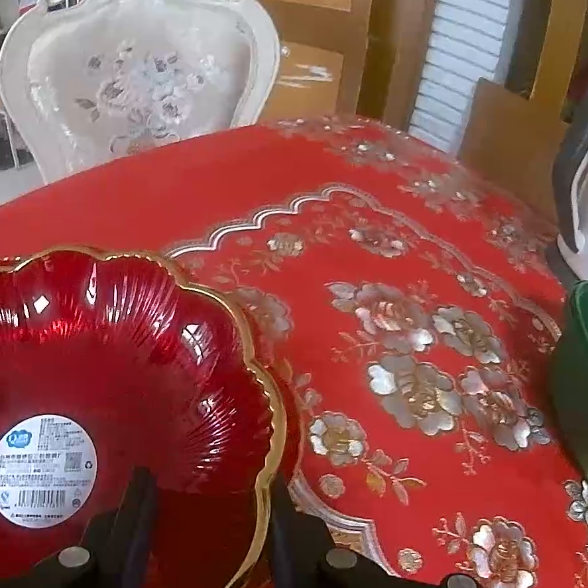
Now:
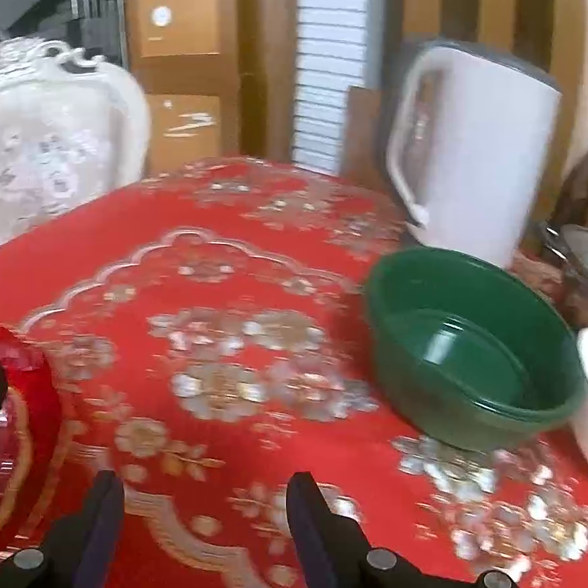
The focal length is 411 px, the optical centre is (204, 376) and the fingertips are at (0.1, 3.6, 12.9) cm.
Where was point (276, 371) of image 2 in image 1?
[468, 381]
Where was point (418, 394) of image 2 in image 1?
out of view
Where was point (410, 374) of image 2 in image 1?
out of view
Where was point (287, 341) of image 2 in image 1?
[473, 348]
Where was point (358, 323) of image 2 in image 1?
[528, 342]
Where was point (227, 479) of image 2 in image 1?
[429, 505]
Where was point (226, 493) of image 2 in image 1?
[431, 523]
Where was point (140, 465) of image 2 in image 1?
[337, 475]
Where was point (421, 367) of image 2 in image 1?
out of view
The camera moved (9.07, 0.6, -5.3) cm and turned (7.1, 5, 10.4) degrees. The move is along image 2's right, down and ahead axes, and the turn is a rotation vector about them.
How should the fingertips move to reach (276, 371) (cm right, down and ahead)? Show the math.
Match in image 1: (468, 381)
Lens distortion: too large to triangulate
Depth ~ 27.4 cm
Right of the camera = (x - centre x) * depth / focal length = (276 - 204) * 27.4 / 411 = 4.8 cm
Down from the camera = (y - centre y) * depth / focal length = (371 - 376) * 27.4 / 411 = -0.3 cm
From the fingertips = (right, down, depth) - fingertips = (4.8, -0.3, 27.4) - (0.1, 3.6, 12.9) = (4.7, -3.9, 14.5) cm
Between the fingers? no
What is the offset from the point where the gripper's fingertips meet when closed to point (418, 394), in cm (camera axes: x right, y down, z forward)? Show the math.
Match in image 1: out of view, so can't triangulate
Depth ~ 20.9 cm
Right of the camera ~ 12.1 cm
Down from the camera ~ 1.0 cm
From the fingertips = (right, down, depth) - fingertips = (12.1, 1.0, 20.9) - (0.1, 3.6, 12.9) = (12.0, -2.6, 8.0) cm
Between the fingers? no
